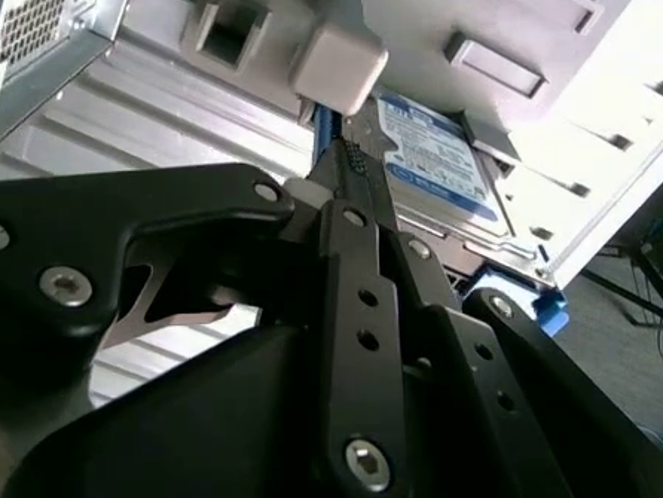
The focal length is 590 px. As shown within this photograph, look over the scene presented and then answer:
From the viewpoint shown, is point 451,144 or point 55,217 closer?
point 55,217

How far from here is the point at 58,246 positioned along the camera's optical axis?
0.251 ft

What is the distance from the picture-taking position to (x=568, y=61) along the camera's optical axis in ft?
1.12

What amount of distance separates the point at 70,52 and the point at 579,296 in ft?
4.78

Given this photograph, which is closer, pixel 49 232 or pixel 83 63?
pixel 49 232

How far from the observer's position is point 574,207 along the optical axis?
16.12 inches

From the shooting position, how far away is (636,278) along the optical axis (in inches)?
52.43

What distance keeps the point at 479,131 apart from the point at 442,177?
83 mm

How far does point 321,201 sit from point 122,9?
0.850 ft

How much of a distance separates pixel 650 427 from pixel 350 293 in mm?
1971

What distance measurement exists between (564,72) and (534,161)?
0.06m

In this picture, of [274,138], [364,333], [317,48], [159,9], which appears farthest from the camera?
[274,138]

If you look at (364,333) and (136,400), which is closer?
(136,400)

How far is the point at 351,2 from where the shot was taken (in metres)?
0.24

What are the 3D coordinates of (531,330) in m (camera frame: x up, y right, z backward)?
(-0.016, 0.038, -0.115)

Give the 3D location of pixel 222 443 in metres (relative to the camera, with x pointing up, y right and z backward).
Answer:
(-0.022, -0.012, -0.067)

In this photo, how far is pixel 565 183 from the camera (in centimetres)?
39.8

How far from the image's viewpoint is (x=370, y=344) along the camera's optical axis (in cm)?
8.7

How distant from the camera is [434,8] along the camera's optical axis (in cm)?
32.5

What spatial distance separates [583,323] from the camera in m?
1.57

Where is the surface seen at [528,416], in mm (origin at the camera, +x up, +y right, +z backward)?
(-24, 28, -85)

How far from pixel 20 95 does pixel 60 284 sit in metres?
0.21

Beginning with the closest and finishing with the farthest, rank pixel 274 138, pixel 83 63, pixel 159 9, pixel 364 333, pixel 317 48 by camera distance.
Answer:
pixel 364 333, pixel 317 48, pixel 83 63, pixel 159 9, pixel 274 138
